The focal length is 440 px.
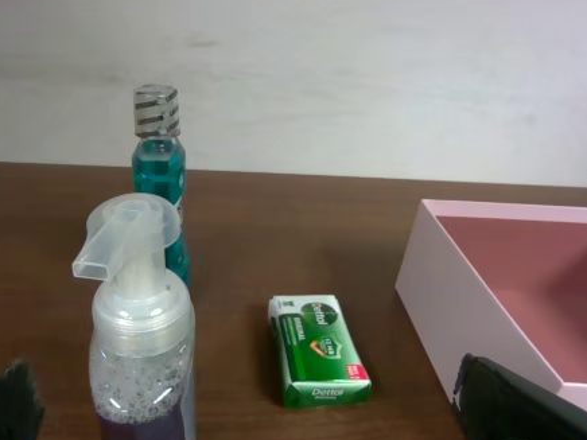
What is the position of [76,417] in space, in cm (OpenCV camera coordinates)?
(-13.8, 12.6, 26.2)

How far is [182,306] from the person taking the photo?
0.177 meters

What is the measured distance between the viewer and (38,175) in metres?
0.557

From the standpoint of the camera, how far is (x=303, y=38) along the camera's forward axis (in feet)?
1.830

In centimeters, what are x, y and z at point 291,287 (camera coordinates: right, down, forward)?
(-0.3, 6.2, 40.5)

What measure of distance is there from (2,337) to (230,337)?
6.87 inches

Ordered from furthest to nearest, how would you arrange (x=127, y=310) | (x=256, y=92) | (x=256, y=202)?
(x=256, y=92) > (x=256, y=202) > (x=127, y=310)

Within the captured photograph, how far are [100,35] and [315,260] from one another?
38.6 centimetres

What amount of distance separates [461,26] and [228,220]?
382 mm

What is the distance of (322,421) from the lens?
285mm

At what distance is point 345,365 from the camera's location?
29.5 centimetres

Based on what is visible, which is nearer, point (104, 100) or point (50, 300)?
point (50, 300)

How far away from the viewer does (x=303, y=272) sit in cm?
42.7

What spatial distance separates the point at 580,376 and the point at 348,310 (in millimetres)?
179

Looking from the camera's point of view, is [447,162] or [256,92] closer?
[256,92]

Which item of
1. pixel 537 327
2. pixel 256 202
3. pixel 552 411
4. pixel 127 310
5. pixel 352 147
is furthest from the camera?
pixel 352 147

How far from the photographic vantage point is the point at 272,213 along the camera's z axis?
52.6 cm

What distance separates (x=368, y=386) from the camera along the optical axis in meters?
0.289

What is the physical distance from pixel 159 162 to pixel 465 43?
46.2 cm

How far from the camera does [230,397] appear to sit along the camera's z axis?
29.2cm

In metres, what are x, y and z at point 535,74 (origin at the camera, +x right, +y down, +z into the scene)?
(0.320, -0.194, 0.614)

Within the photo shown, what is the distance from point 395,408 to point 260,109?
42.0cm
